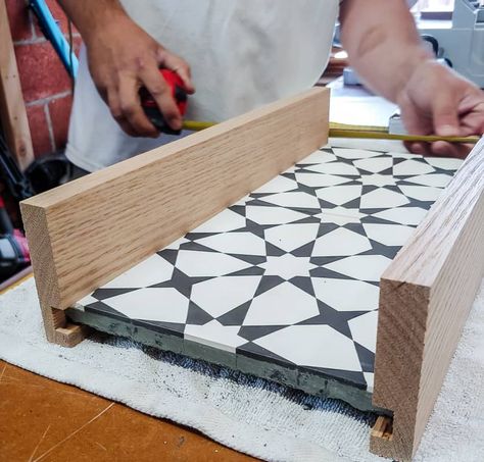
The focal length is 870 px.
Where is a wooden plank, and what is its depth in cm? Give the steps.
Pixel: (162, 196)
Opposite edges: (34, 263), (328, 107)
Size in pixels = √((328 − 34)² + (263 − 107)²) = 333 px
Physical size ≈ 30.0 cm
Depth = focal length × physical size / size in pixels = 870 × 30.0 / 333 = 78.4 cm
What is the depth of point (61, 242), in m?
0.694
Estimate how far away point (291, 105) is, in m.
0.995
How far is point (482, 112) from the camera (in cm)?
99.5
